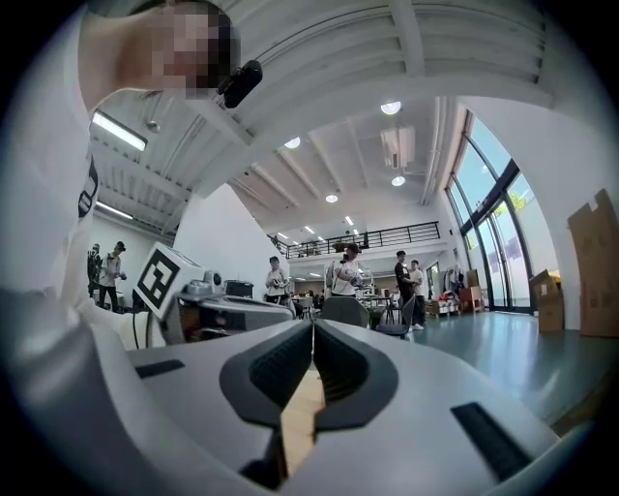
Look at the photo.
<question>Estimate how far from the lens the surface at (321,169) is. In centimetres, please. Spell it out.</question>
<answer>five hundred seventy-four centimetres</answer>
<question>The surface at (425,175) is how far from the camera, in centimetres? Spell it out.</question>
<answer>four hundred seventy centimetres</answer>
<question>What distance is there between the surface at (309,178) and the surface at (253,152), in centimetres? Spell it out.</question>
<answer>five hundred seventeen centimetres</answer>
